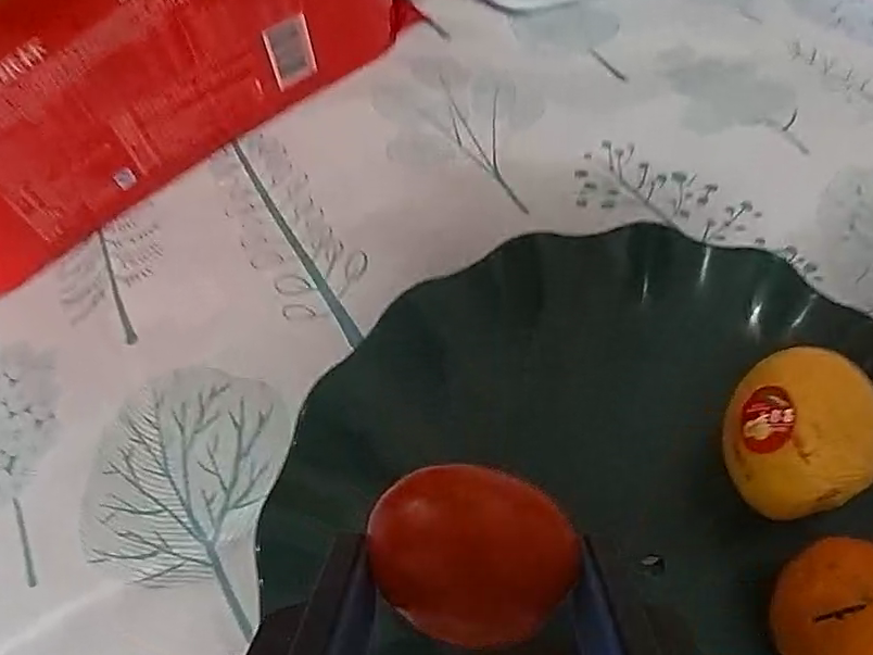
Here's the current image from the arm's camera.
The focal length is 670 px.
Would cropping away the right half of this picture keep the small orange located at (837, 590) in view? No.
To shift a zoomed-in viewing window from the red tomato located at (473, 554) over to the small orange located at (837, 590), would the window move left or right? Right.
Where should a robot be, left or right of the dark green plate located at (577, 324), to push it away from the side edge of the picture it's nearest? Right.
